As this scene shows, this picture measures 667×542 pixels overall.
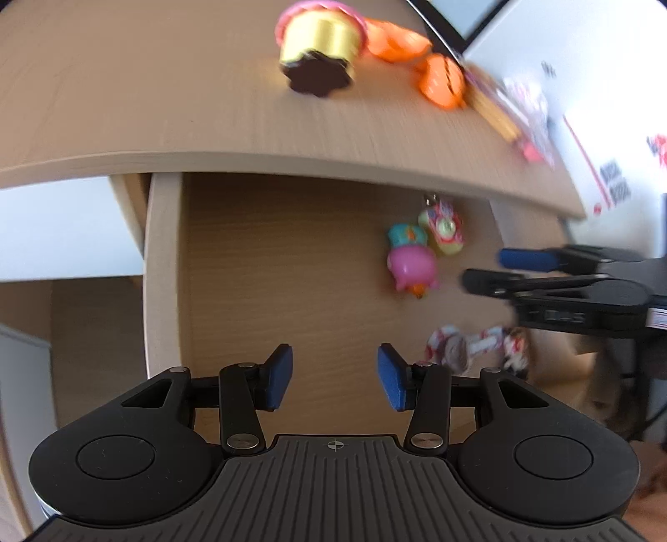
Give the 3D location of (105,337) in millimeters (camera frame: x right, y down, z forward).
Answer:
(-691, 179, 708)

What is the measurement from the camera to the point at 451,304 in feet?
1.009

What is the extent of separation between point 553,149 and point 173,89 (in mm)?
418

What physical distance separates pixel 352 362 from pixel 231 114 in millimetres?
204

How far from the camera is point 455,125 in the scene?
213mm

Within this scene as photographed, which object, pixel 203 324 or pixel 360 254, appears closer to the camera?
pixel 203 324

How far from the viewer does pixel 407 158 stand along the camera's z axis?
6.91 inches

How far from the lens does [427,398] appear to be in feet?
0.252

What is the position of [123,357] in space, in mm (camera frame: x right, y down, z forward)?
(-626, 234, 716)

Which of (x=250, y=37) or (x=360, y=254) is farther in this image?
(x=360, y=254)

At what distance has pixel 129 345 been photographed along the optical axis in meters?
0.733

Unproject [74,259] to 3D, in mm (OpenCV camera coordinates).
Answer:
(-202, -13, 171)

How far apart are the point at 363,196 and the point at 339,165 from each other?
152 millimetres

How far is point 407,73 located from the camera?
8.47 inches

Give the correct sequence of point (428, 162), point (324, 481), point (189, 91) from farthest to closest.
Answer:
point (428, 162) > point (189, 91) > point (324, 481)

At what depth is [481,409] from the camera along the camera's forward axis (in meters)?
0.075

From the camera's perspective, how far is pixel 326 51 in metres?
0.133

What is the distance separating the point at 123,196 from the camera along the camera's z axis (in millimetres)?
130

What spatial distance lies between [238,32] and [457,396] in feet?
0.830

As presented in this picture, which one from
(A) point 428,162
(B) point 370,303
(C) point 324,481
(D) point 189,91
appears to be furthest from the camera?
(B) point 370,303

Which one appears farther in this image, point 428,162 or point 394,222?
point 394,222

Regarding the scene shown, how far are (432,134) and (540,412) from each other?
191 millimetres

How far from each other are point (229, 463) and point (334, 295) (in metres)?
0.209
